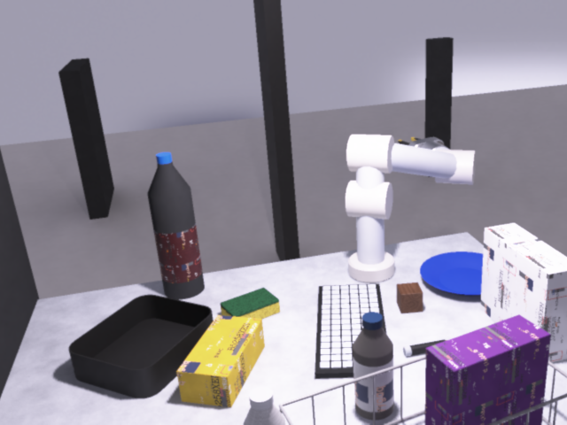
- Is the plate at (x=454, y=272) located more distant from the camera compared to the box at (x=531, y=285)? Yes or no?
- yes
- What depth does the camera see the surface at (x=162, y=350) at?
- 113.8 centimetres
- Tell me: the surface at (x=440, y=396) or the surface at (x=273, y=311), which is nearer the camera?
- the surface at (x=440, y=396)
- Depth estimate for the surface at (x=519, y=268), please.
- 101.7 centimetres
